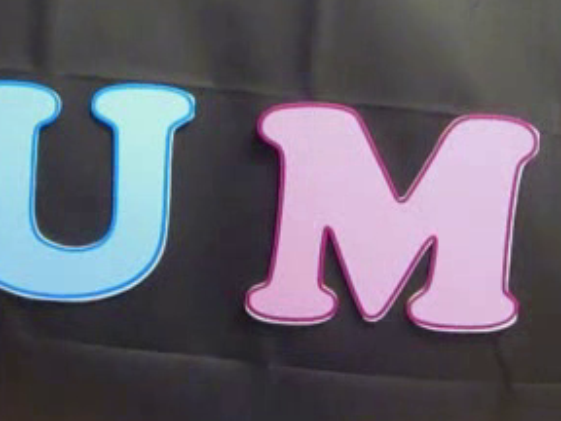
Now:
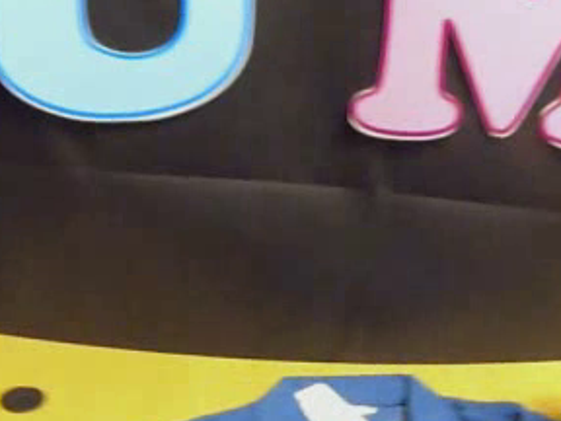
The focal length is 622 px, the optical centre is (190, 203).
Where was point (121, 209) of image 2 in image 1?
[56, 367]
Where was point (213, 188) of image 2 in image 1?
[131, 354]
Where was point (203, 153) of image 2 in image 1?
[125, 327]
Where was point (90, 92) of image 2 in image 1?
[36, 276]
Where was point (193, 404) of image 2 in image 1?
out of view
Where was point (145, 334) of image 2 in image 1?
out of view
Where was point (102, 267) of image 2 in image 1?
[38, 413]
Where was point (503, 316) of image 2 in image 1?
out of view
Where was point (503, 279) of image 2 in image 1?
out of view
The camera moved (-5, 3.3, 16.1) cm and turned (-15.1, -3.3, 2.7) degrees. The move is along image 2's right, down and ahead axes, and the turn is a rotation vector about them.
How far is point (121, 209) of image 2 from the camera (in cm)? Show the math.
Same point in image 1: (56, 367)
Lens distortion: too large to triangulate
Depth by eye ~ 71.1 cm
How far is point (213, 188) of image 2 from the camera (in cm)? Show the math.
Same point in image 1: (131, 354)
Lens distortion: too large to triangulate
Depth by eye ~ 68.5 cm
